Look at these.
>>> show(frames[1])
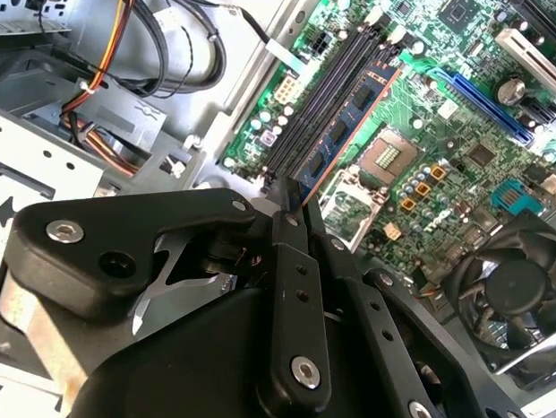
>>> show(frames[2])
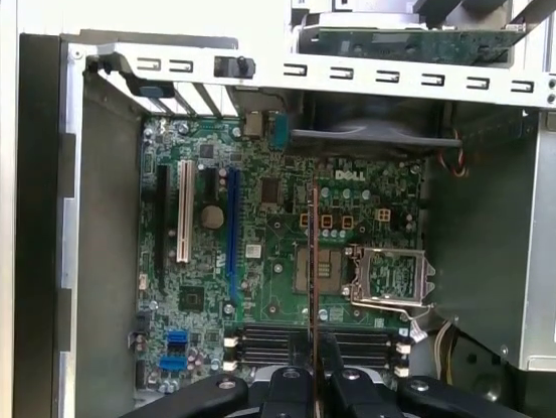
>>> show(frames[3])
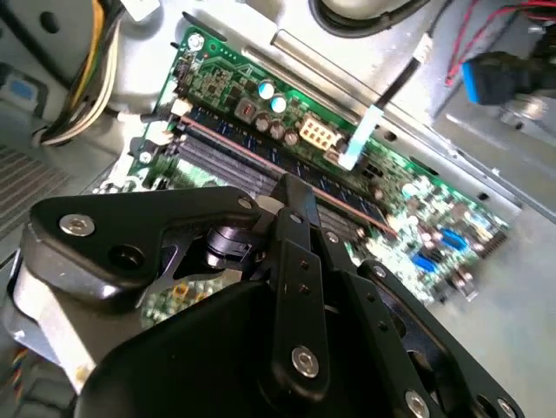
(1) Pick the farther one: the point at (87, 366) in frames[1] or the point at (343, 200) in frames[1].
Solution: The point at (343, 200) in frames[1].
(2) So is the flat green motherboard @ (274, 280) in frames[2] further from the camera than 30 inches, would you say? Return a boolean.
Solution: false
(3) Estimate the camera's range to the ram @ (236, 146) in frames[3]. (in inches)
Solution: It's about 6.9 inches away.
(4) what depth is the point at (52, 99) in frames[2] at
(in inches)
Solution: Somewhere near 7.5 inches.
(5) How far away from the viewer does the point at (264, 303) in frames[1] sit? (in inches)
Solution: 3.2 inches.
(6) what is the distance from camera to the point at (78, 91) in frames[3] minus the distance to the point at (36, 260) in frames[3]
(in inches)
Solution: It's 4.7 inches farther away.
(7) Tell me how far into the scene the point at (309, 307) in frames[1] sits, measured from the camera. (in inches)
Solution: The camera is 3.1 inches from the point at (309, 307) in frames[1].
